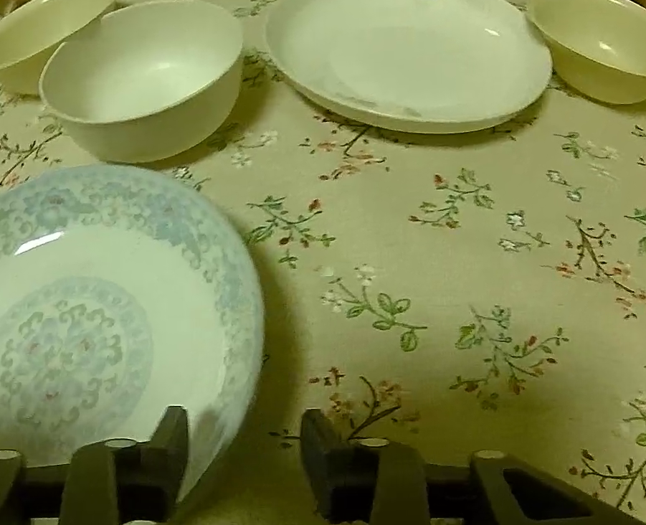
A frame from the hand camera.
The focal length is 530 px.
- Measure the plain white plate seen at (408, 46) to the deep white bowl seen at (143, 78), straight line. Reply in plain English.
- The vector from the plain white plate seen at (408, 46) to the deep white bowl seen at (143, 78) has a length of 176 mm.
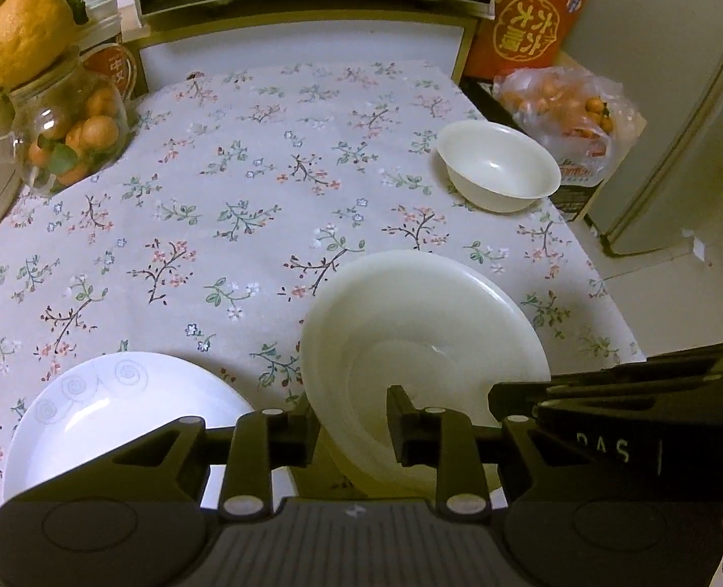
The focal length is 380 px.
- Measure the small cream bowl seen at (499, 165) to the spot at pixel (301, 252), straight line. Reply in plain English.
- The vector from the small cream bowl seen at (499, 165) to the spot at pixel (301, 252) has a length of 223 mm.
